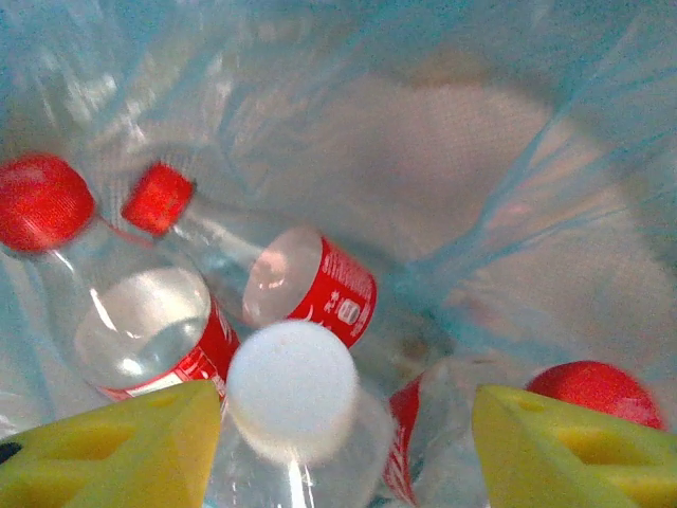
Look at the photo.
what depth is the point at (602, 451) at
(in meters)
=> around 0.070 meters
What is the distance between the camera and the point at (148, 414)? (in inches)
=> around 2.9 inches
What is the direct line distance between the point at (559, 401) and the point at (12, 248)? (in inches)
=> around 5.9 inches
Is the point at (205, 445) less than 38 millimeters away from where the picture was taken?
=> nope
